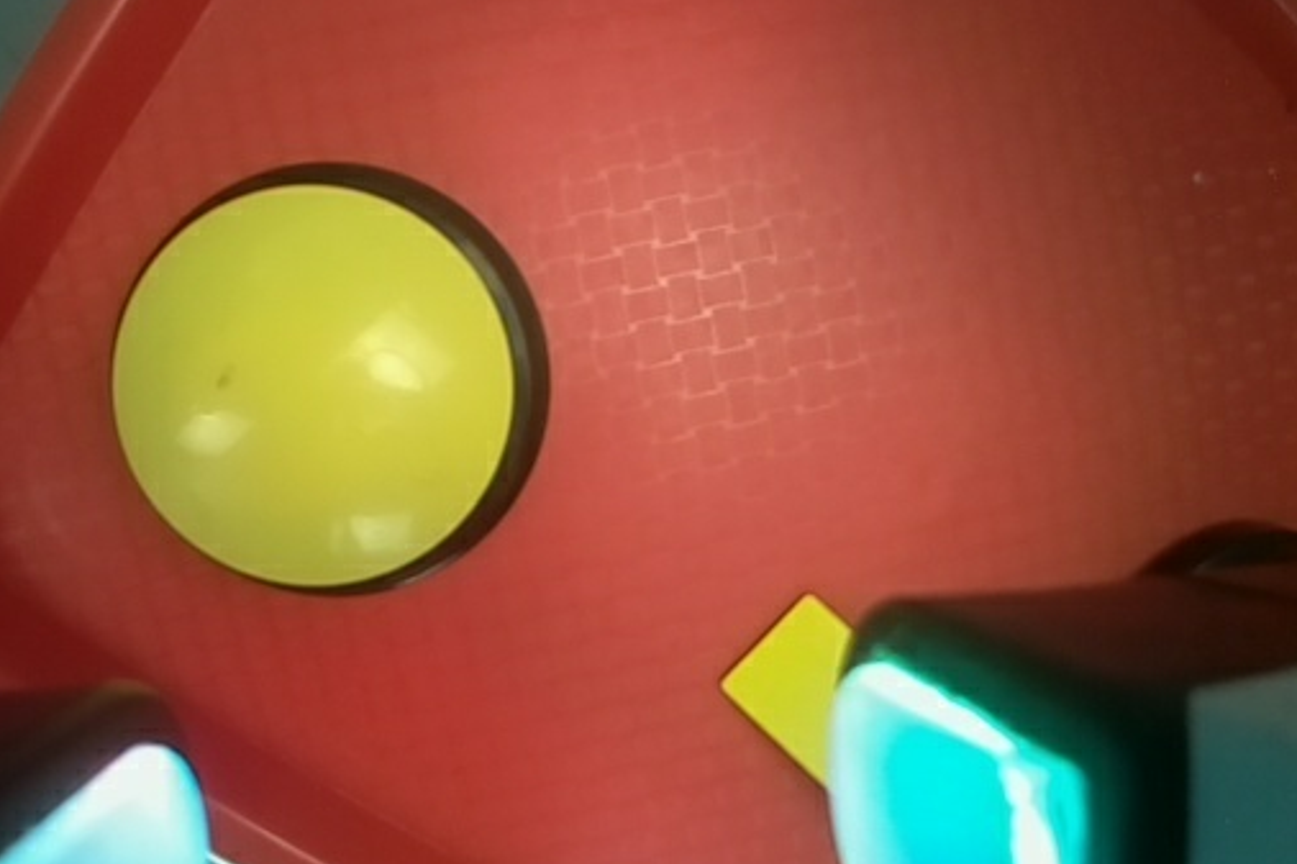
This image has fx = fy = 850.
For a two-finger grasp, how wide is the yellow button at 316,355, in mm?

Approximately 71 mm.

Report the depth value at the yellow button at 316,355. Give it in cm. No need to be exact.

About 14 cm.

